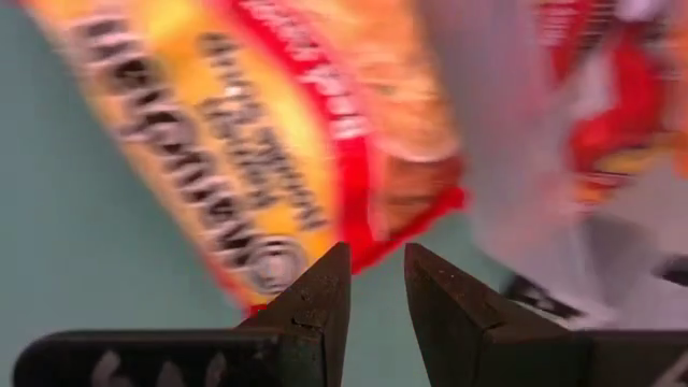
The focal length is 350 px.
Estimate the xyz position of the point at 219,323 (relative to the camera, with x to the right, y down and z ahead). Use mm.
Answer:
(-51, 50, 138)

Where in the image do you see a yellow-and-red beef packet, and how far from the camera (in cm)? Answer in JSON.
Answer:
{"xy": [248, 141], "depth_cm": 10.2}

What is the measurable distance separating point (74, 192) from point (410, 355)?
167 millimetres

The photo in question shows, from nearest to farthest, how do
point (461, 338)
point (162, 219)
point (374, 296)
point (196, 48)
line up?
1. point (461, 338)
2. point (196, 48)
3. point (162, 219)
4. point (374, 296)

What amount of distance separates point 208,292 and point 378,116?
0.093m

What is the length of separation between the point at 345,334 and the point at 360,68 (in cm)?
7.9

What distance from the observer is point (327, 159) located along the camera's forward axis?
11.1cm

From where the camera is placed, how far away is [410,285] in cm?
9.8

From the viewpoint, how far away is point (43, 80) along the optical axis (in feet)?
0.336

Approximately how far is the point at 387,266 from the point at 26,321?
0.136 m

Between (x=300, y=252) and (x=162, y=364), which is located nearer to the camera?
(x=162, y=364)

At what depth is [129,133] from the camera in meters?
0.093

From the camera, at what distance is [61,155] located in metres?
0.107

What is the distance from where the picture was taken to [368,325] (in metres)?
0.170

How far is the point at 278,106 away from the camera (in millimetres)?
103

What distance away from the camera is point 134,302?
12.4 centimetres

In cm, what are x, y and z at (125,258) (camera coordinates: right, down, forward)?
(-7.7, 2.1, 12.0)

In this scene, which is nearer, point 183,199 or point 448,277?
point 448,277
